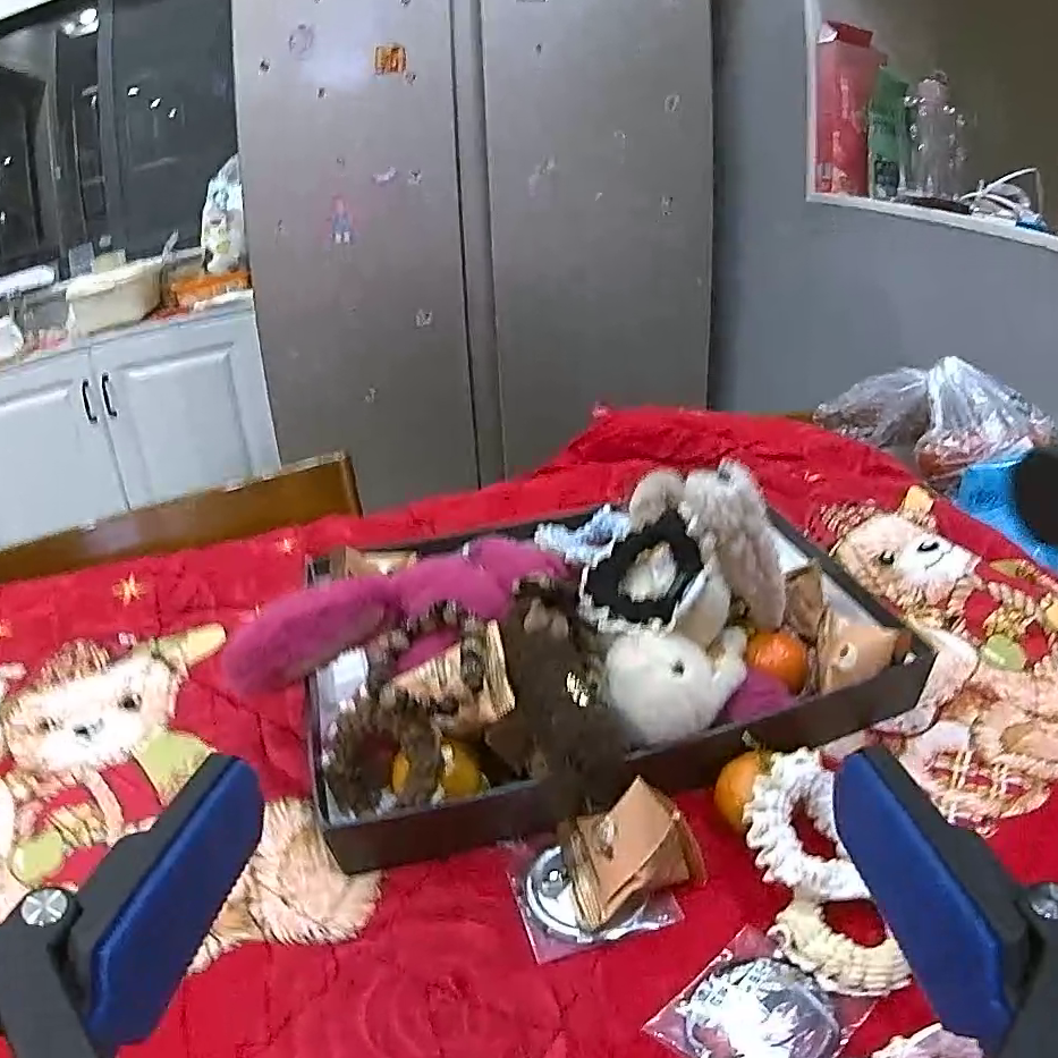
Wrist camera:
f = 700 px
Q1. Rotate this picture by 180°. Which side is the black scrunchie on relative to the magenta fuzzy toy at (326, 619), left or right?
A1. left

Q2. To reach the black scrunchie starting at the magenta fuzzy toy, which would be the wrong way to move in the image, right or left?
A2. left

